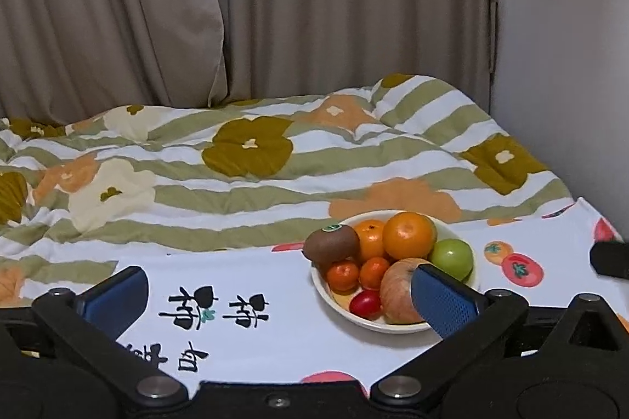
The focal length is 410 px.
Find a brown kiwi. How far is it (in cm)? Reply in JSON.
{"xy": [329, 245], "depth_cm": 45.3}
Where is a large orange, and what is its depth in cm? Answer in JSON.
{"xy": [408, 235], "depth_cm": 43.6}
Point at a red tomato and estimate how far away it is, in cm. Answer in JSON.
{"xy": [524, 271], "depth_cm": 45.3}
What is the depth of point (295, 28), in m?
1.399
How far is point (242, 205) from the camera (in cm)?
96.7
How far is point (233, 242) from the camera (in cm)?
86.7
